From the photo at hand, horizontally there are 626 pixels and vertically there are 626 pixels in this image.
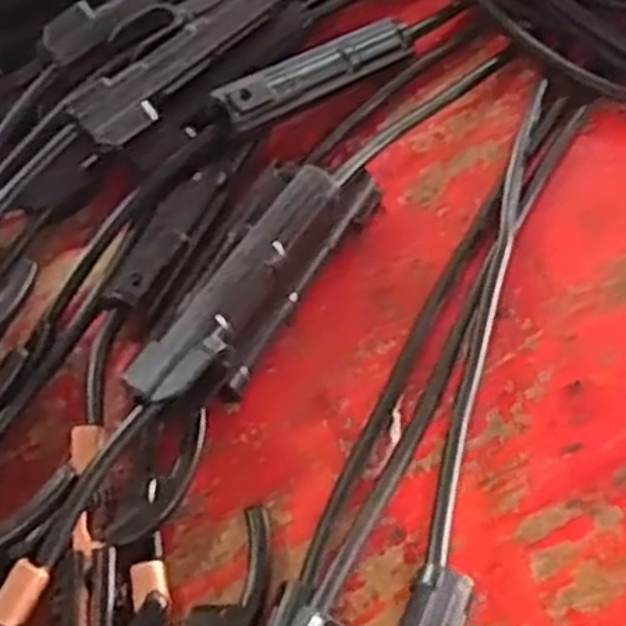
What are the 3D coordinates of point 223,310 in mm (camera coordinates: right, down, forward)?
(-44, -1, 448)

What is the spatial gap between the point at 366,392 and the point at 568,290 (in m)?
0.13

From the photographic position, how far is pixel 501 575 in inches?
16.95

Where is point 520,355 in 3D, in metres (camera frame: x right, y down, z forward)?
(0.113, 0.023, 0.490)

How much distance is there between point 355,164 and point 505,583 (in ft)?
0.77

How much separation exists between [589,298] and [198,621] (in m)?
0.27

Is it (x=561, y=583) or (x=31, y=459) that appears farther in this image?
(x=31, y=459)

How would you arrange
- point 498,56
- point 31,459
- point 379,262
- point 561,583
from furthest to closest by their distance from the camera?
point 498,56
point 379,262
point 31,459
point 561,583

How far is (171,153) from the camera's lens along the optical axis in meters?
0.53

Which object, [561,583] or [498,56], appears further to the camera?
[498,56]

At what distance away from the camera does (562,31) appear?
0.58 m

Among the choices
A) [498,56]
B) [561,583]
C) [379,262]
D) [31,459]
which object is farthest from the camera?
[498,56]

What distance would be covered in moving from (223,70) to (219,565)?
289 millimetres

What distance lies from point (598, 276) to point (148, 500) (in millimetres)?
276

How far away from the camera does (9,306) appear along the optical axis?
18.85 inches

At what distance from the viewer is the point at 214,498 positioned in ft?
1.50

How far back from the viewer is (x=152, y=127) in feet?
1.72

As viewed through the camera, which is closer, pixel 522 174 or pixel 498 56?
pixel 522 174

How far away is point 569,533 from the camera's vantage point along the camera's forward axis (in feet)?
1.45

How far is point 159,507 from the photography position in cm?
43.3

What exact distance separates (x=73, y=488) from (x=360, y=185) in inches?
8.88

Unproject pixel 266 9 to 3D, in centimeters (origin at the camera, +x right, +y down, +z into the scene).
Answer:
(-2.8, -18.3, 54.5)

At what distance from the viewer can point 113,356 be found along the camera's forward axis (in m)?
0.48
